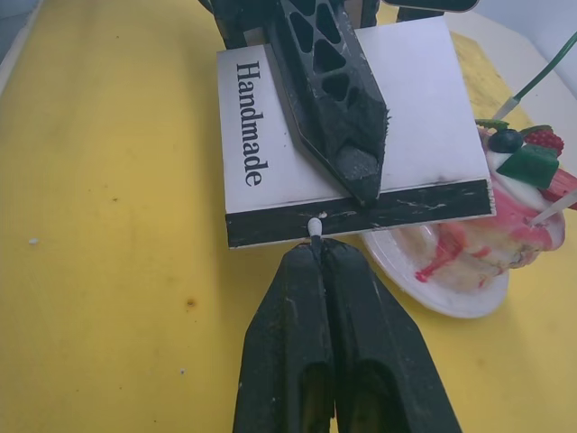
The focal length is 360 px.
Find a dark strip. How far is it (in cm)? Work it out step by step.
Position in the image: (455, 200)
Endpoints: (227, 230), (488, 196)
Apparent size = √((488 - 227)² + (230 - 196)²) = 263 px
Real size ≈ 8.4 cm
Depth = focal length × real size / apparent size = 360 × 8.4 / 263 = 11.5 cm
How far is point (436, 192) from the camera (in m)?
0.112
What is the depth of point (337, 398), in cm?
6.5
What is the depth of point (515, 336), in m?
0.232
